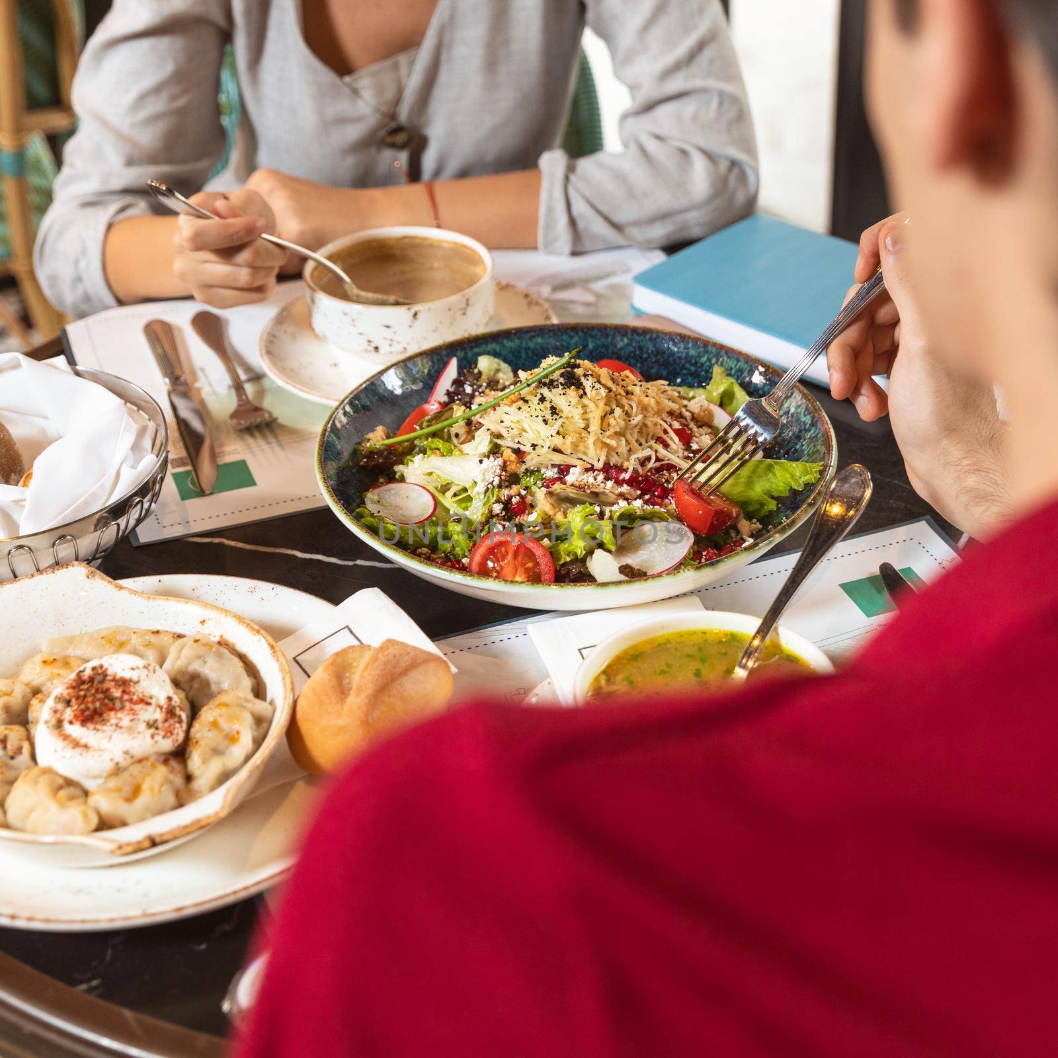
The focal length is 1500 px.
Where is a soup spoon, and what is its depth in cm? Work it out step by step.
Position in the image: (276, 241)
Endpoints: (147, 184), (410, 303)
Size in pixels = √((410 - 147)² + (303 - 184)²) = 289 px
Physical size ≈ 18.2 cm
Depth = focal length · physical size / size in pixels = 1500 · 18.2 / 289 = 94.5 cm
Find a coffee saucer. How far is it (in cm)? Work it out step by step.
Position in the image: (352, 368)
Endpoints: (262, 366), (548, 307)
Size in pixels = √((548 - 262)² + (366 - 307)²) = 292 px
Physical size ≈ 18.3 cm
Depth = focal length · physical size / size in pixels = 1500 · 18.3 / 292 = 94.0 cm
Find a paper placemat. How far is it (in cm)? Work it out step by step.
Position in the image: (746, 590)
Endpoints: (458, 675), (957, 557)
Size in pixels = √((957 - 458)² + (675 - 557)²) = 513 px
Physical size ≈ 24.9 cm
Depth = focal length · physical size / size in pixels = 1500 · 24.9 / 513 = 72.8 cm
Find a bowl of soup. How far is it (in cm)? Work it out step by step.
Position in the image: (688, 657)
Endpoints: (578, 670), (814, 645)
Size in pixels = √((814 - 578)² + (670 - 645)²) = 237 px
Physical size ≈ 10.7 cm
Depth = focal length · physical size / size in pixels = 1500 · 10.7 / 237 = 67.7 cm
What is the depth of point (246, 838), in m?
0.610
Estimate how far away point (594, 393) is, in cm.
81.4
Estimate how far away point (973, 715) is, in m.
0.412
